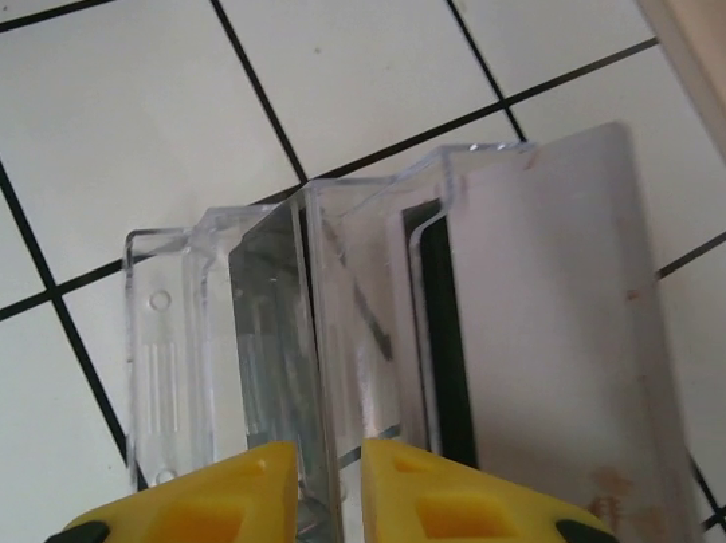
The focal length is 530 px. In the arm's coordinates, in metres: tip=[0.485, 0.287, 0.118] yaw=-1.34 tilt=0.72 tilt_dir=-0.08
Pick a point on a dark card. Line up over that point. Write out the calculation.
Dark card: pixel (440, 335)
Where the gripper would land: (301, 453)
Error right in the image ≈ 0.031 m
Error up in the image ≈ 0.026 m
Image right, in the arm's axes = (cos(yaw), sin(yaw)) = (cos(-1.34), sin(-1.34)) = (0.229, -0.973)
Image up, in the arm's axes = (-sin(yaw), cos(yaw)) = (0.973, 0.229)
Move = error right × image right + error up × image up = 0.031 × (0.229, -0.973) + 0.026 × (0.973, 0.229) = (0.032, -0.024) m
New position = tip + move = (0.485, 0.287) + (0.032, -0.024) = (0.517, 0.263) m
Distance to move = √(0.032² + (-0.024)²) = 0.040 m
Lined up before moving (within 0.02 m)? 0.040 ≥ 0.02, so no
